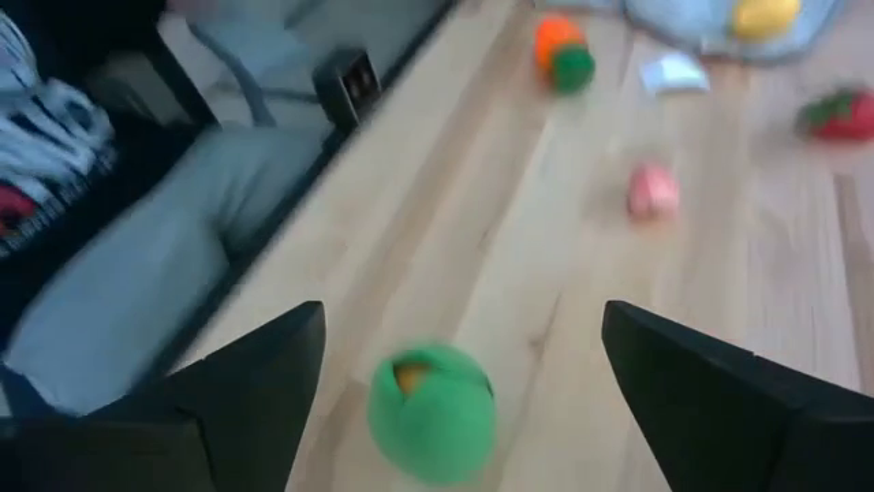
**Which thirds line could the yellow lemon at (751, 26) reach without crossing the centre of the frame: left or right?**
right

**Scrolling through this picture from its upper end, which of the yellow lemon or the strawberry at (836, 118) do you come across first?**
the yellow lemon

